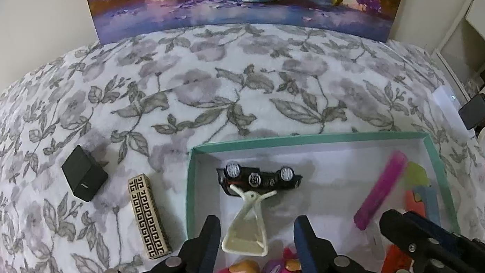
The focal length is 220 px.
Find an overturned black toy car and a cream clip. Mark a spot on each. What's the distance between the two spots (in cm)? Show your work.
Overturned black toy car: pixel (259, 176), depth: about 17.5 cm
Cream clip: pixel (245, 230), depth: about 14.2 cm
Difference in the image plane: about 3.7 cm
Depth difference = 17.5 - 14.2 = 3.3 cm
Distance = sqrt(difference in the image plane^2 + depth difference^2) = sqrt(3.7^2 + 3.3^2) = 5.0 cm
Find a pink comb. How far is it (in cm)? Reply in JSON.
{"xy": [380, 191], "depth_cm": 16.4}
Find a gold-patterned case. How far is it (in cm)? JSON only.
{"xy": [148, 216], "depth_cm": 17.5}
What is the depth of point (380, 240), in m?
0.164
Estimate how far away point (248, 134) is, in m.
0.230
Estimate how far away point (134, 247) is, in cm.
17.5
